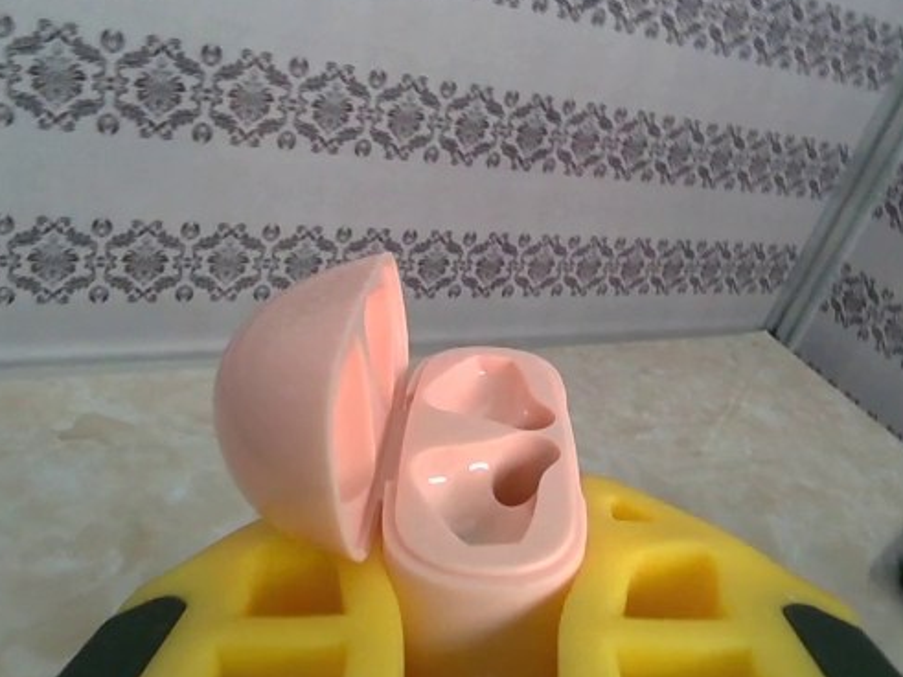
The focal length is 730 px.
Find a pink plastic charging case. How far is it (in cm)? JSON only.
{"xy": [464, 453], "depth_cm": 8.1}
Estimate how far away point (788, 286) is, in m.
0.92
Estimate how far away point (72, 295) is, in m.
0.52
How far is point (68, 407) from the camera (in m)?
0.48
